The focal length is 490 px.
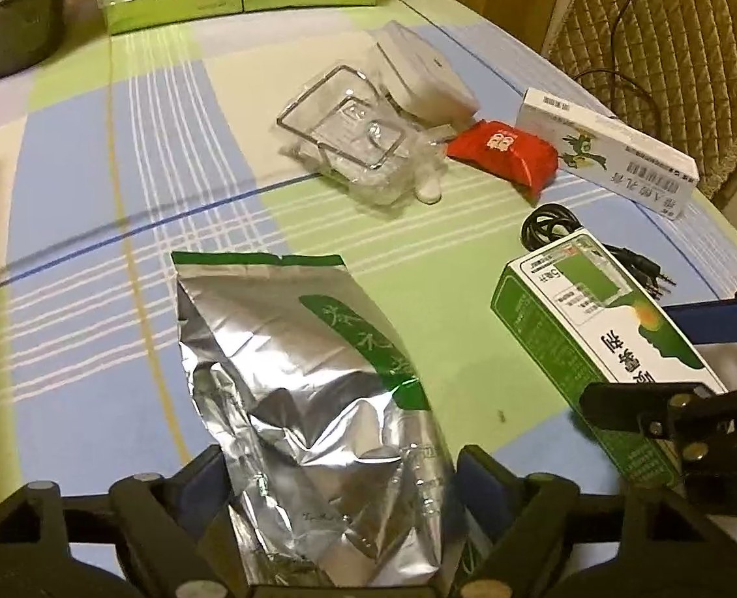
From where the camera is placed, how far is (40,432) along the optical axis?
0.524ft

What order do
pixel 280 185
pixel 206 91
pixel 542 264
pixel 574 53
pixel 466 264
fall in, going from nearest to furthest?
1. pixel 542 264
2. pixel 466 264
3. pixel 280 185
4. pixel 206 91
5. pixel 574 53

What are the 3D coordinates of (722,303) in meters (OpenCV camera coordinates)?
(0.149, -0.001, 0.164)

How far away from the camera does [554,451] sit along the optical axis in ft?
0.59

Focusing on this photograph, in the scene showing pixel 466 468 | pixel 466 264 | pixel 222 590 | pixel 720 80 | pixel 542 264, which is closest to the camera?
pixel 222 590

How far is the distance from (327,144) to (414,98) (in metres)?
0.06

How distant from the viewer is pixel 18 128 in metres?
0.28

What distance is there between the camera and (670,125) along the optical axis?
2.115ft

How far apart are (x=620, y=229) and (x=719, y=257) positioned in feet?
0.28

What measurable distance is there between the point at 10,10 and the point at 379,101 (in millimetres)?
336

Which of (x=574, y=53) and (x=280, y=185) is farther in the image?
(x=574, y=53)

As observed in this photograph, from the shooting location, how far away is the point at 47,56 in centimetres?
34.4

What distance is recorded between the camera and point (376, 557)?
11.6 centimetres

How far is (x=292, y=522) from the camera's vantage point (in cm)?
12.4

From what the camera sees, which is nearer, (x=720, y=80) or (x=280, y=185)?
(x=280, y=185)

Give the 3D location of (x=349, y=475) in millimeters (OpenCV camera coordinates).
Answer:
(-5, 47, 124)

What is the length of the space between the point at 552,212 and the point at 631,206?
0.09 m

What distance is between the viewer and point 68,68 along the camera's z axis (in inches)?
13.05

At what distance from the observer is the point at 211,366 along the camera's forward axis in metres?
0.14

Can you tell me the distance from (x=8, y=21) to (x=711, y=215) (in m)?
0.59

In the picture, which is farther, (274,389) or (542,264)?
(542,264)

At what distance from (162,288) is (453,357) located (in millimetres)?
134

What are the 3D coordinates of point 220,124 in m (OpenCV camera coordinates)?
(-0.093, -0.112, 0.286)
